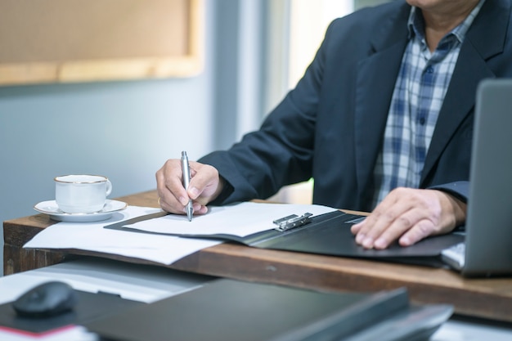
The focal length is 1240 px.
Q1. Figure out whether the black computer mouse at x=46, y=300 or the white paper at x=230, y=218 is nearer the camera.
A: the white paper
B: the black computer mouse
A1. B

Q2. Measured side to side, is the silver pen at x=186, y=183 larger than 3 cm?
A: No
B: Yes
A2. A

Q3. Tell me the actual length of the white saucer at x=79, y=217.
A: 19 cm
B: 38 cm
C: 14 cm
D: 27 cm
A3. C

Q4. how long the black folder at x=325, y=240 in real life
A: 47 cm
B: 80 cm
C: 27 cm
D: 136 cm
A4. A

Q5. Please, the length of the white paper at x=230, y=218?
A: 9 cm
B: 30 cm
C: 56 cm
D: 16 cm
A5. B

